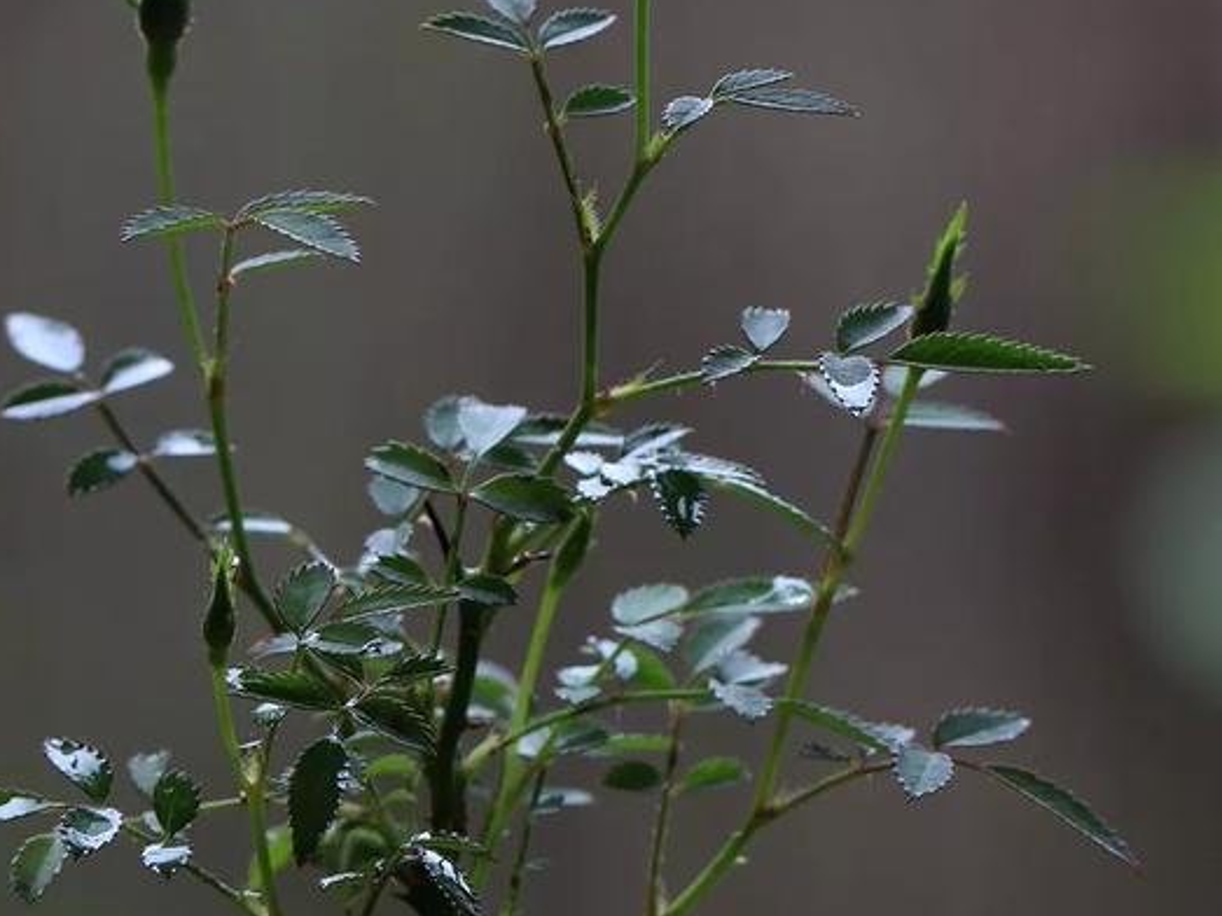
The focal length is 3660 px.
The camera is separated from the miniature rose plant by 29.8cm.
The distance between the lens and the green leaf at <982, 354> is 28.3cm.
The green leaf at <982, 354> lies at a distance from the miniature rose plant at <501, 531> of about 4.3cm.
